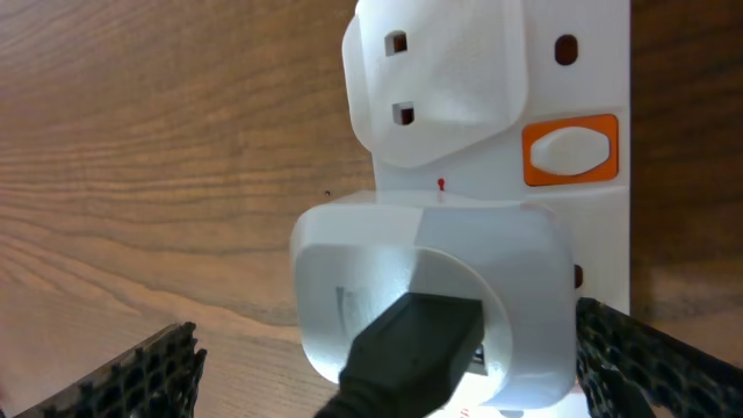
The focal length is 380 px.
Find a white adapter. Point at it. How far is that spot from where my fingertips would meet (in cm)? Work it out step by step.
Where the fingertips would meet: pixel (367, 345), depth ≈ 9.5 cm
White adapter: pixel (489, 79), depth ≈ 8.8 cm
Ahead = object depth − fingertip depth = 8.8 − 9.5 = -0.7 cm
Right of the fingertips ≈ 2.8 cm
Down from the fingertips ≈ -6.5 cm
Straight-line distance = √(ahead² + right² + down²) = √((-0.7)² + 2.8² + (-6.5)²) = 7.1 cm
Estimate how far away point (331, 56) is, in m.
0.140
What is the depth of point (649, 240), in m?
0.106
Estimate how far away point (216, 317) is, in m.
0.208
